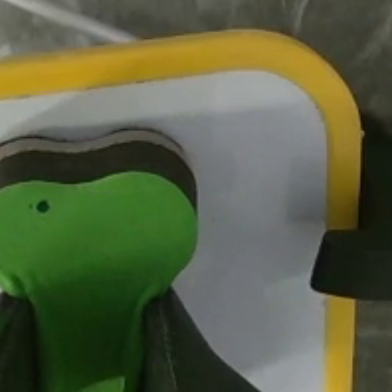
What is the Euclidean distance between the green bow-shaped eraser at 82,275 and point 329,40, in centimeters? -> 7.1
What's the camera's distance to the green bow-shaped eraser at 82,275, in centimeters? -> 12.5
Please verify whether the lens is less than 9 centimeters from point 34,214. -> No.
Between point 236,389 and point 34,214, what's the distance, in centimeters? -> 4.4
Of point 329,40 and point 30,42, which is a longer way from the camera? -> point 30,42
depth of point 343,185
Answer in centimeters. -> 13.5
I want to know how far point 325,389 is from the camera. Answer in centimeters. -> 16.0
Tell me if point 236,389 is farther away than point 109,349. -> No.
